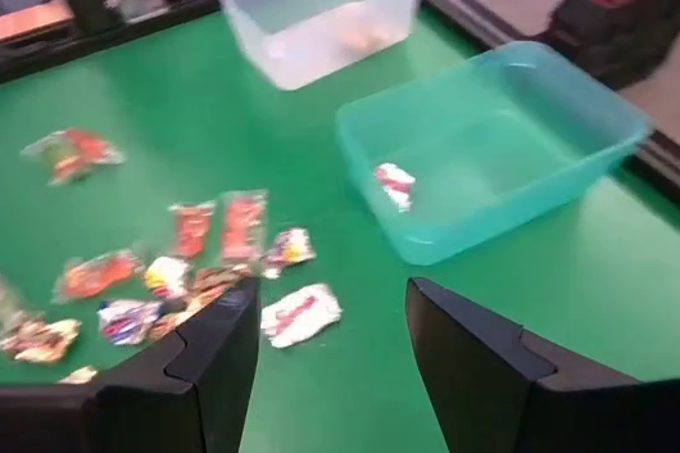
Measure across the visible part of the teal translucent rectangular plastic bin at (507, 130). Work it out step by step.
Actual span ≈ 13.3 cm
Edge pixels: (461, 64), (530, 218)
Span in pixels = √((530 − 461)² + (218 − 64)²) = 169 px
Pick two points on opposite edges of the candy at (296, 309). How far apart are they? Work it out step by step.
Actual span ≈ 3.3 cm
Edge pixels: (289, 294), (310, 337)
Span in pixels = √((310 − 289)² + (337 − 294)²) = 48 px
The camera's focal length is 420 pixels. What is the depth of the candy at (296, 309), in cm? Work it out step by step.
Depth = focal length × actual span ÷ span in pixels = 420 × 3.3 ÷ 48 = 28.9 cm
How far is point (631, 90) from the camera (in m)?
1.528
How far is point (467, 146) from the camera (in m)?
0.363
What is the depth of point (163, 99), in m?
0.448
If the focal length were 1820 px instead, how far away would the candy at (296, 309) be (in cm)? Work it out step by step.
Depth = focal length × actual span ÷ span in pixels = 1820 × 3.3 ÷ 48 = 125.1 cm
